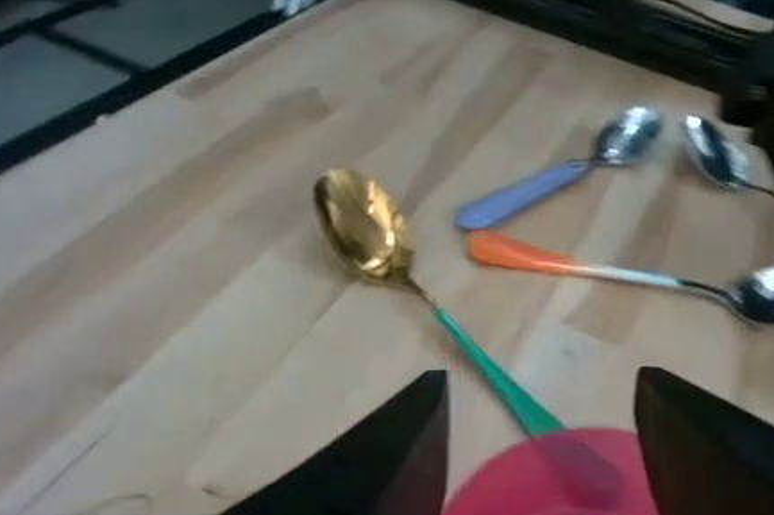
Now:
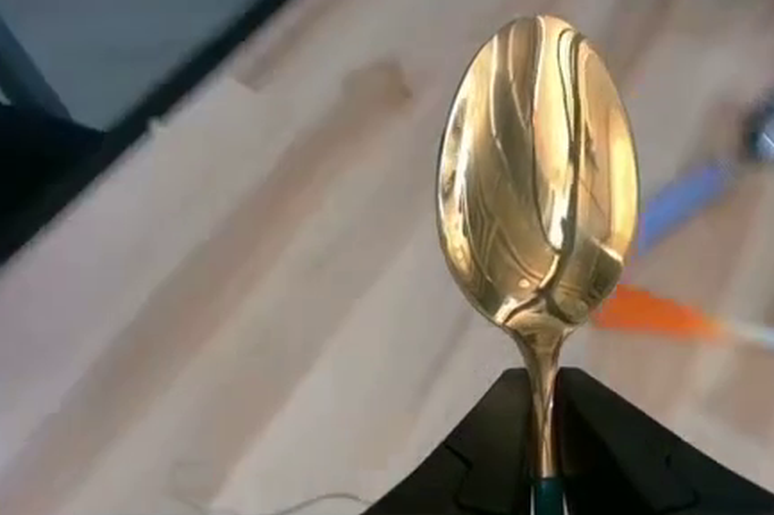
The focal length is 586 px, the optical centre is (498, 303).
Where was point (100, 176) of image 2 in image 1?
[43, 150]
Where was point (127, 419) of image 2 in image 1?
[44, 320]
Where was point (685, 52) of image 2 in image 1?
[548, 98]
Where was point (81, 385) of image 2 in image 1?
[1, 294]
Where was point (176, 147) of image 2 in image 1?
[117, 133]
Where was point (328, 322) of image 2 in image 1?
[243, 255]
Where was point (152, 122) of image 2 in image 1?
[100, 117]
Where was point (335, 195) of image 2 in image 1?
[257, 171]
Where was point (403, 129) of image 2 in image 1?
[319, 132]
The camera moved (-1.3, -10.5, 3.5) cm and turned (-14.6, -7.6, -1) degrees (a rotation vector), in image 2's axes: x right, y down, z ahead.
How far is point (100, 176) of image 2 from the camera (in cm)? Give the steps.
Same point in image 1: (43, 150)
Lens distortion: small
Corrected for the turn = (43, 150) rotated by (14.6, 7.6, 1) degrees = (122, -9)
Disparity in y = -9 - 176 = -185 px
Pixels from centre = -9 - 303 = -312 px
Depth = (focal length · move down - pixels from centre · move ahead) / disparity = (586 · (-10.5) - (-312) · 3.5) / (-185) = (-6153 - (-1092)) / (-185) = -5061 / (-185) = 27.4 cm
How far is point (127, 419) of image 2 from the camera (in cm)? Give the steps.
Same point in image 1: (44, 320)
Lens distortion: small
Corrected for the turn = (44, 320) rotated by (14.6, 7.6, 1) degrees = (149, 166)
Disparity in y = 166 - 419 = -253 px
Pixels from centre = 166 - 303 = -137 px
Depth = (focal length · move down - pixels from centre · move ahead) / disparity = (586 · (-10.5) - (-137) · 3.5) / (-253) = (-6153 - (-479.5)) / (-253) = -5673.5 / (-253) = 22.4 cm
